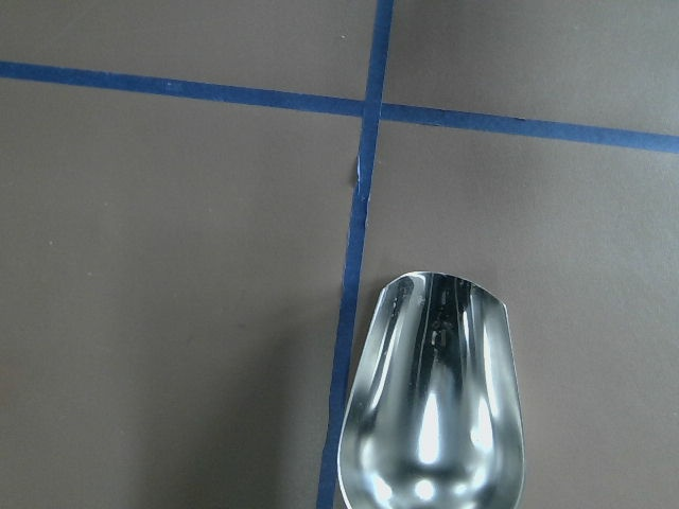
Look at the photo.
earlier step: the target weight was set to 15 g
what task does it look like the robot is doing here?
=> hard to tell, maybe scooping something
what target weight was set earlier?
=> 15 g
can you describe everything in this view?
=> a shiny, curved silver piece that looks like a scoop is at the bottom, right of center. behind it is a flat brownish-grey surface with two blue lines crossing near the top. the rest of the surface is mostly empty, with a few small specks and a soft shadow on the left.
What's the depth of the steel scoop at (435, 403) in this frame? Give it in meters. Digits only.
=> 0.271
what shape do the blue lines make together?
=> they meet to form a slightly tilted cross.
